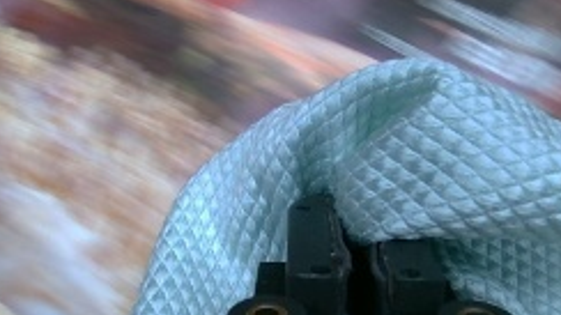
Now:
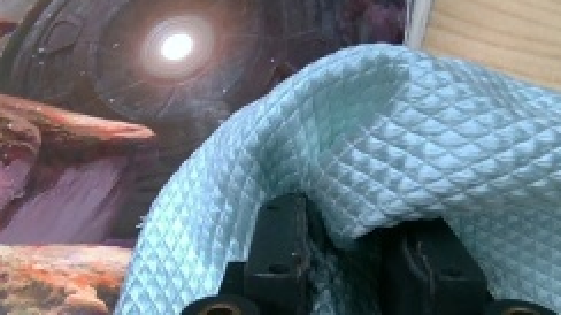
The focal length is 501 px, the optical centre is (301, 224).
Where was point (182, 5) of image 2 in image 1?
out of view
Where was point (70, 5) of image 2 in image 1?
out of view
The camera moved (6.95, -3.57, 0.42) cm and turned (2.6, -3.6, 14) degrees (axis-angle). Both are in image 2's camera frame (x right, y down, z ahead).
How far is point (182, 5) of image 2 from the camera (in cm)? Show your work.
In image 1: out of view, so can't triangulate
Estimated depth ≈ 14.8 cm
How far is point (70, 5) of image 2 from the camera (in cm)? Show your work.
In image 1: out of view, so can't triangulate
Estimated depth ≈ 15.2 cm
